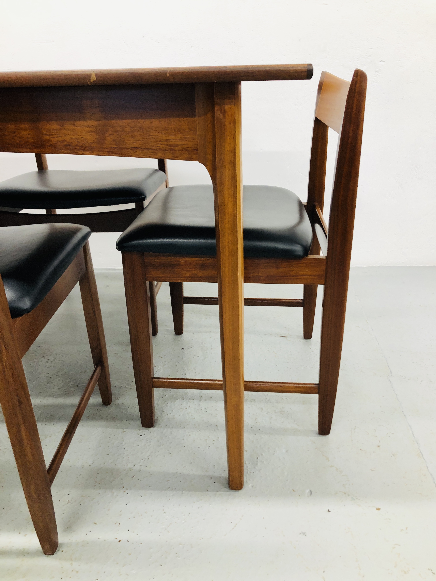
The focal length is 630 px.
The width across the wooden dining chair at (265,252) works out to 0.5 m.
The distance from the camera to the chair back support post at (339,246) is 1.3 m.
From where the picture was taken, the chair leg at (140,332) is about 1.4 m away.
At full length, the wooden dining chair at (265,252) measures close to 0.8 m.
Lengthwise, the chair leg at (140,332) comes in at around 0.4 m.
